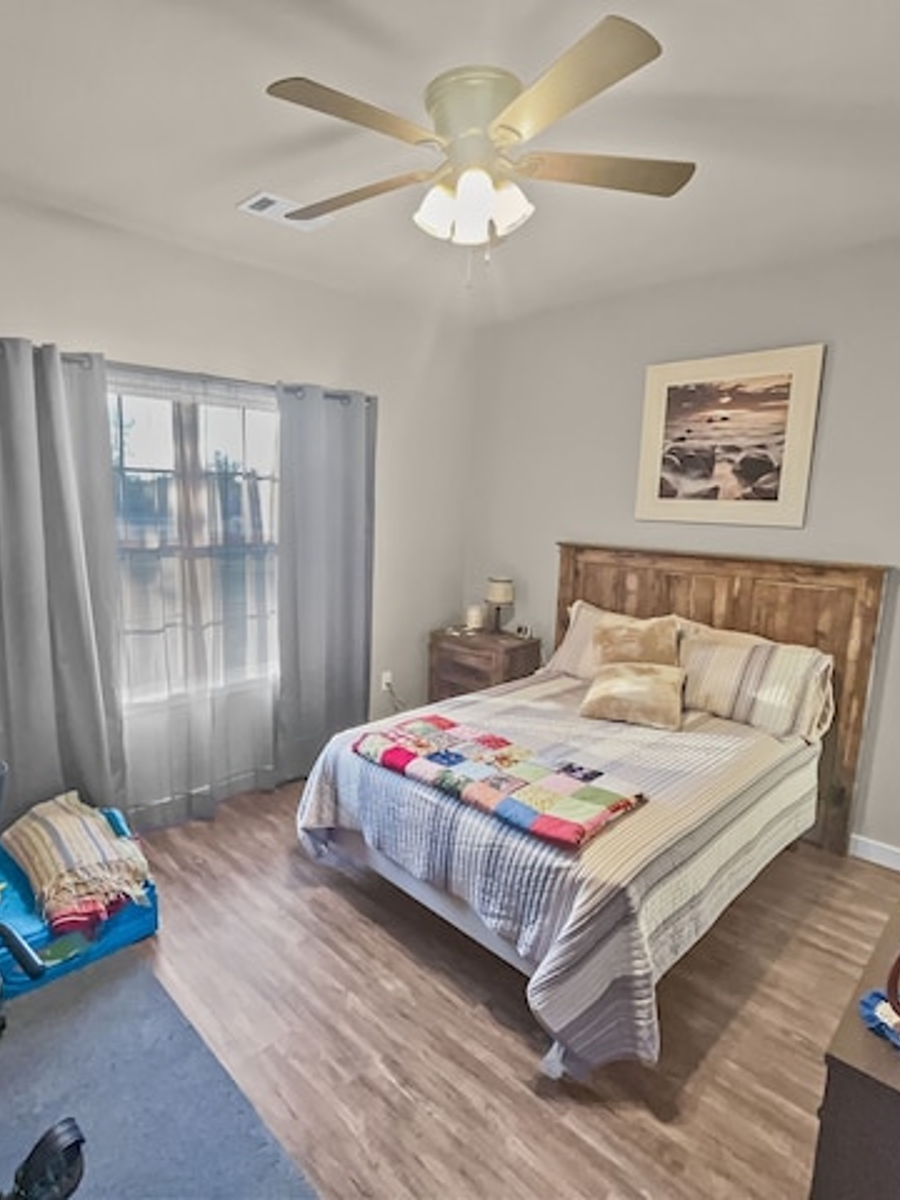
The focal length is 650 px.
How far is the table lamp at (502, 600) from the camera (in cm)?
395.3
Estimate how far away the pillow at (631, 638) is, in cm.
309.8
